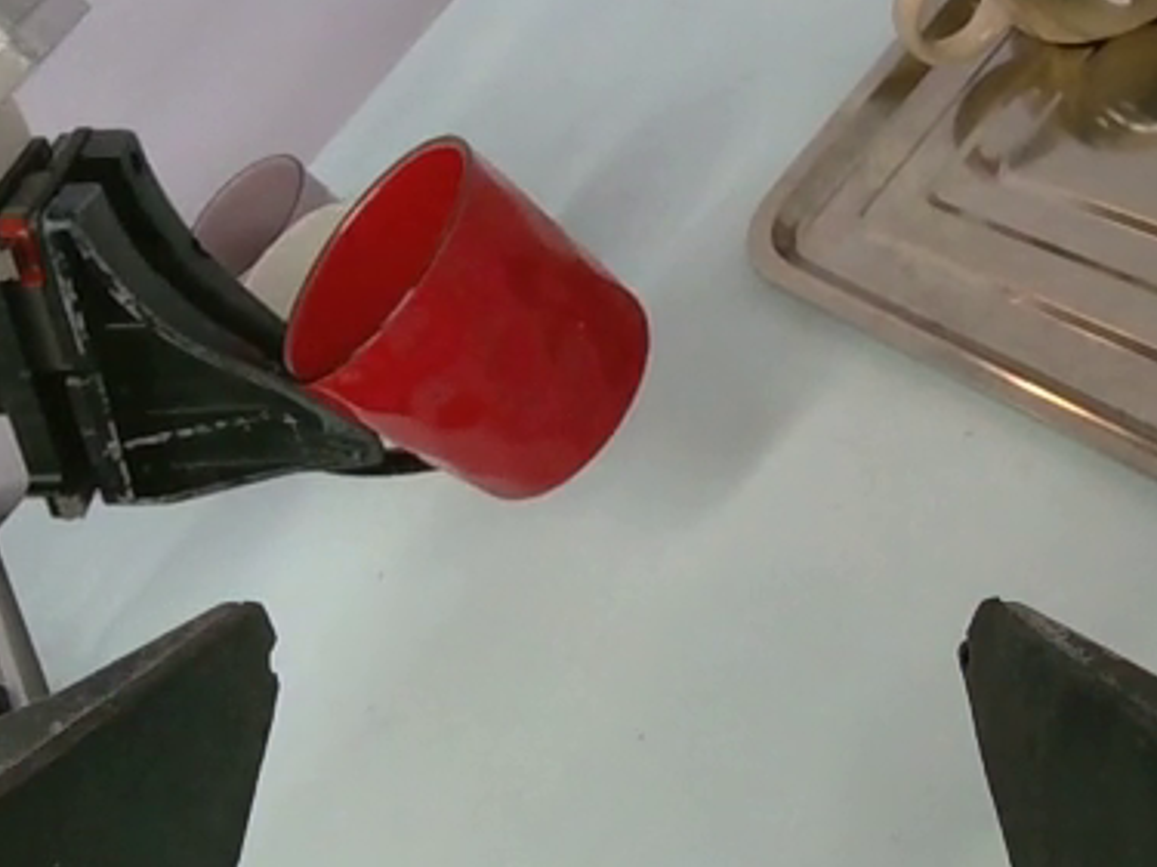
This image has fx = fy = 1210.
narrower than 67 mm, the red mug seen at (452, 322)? Nope.
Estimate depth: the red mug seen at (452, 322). 337 mm.
